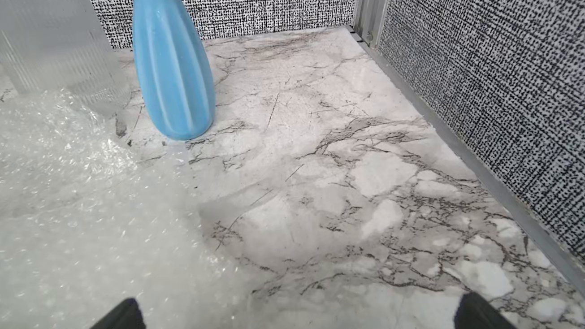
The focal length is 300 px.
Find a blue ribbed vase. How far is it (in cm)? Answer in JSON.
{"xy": [169, 58], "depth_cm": 21.9}
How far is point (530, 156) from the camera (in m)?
0.283
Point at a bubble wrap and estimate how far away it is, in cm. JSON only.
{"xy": [10, 237], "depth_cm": 20.8}
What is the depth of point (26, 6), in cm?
21.6
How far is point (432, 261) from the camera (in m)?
0.202
